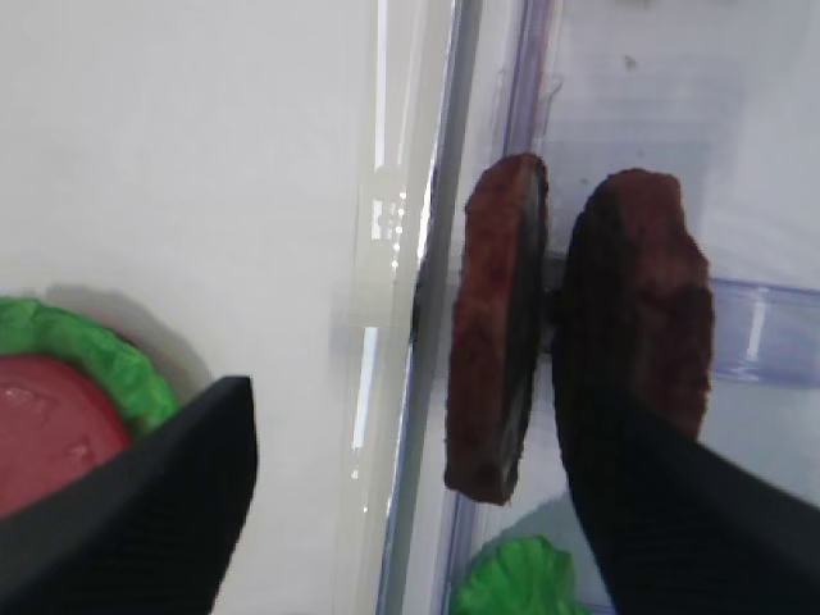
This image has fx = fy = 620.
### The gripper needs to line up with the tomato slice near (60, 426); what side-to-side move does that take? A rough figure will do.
11 cm left

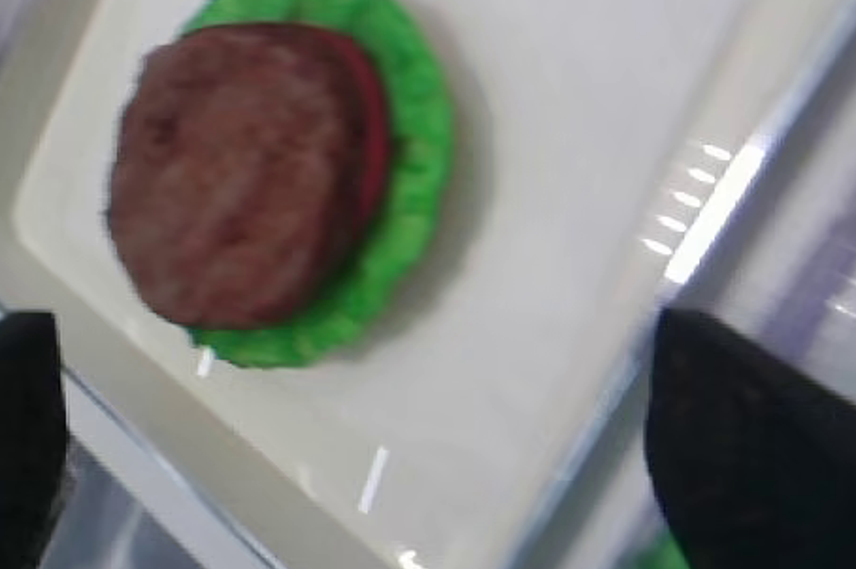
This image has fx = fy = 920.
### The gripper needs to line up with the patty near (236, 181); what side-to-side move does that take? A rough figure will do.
3 cm left

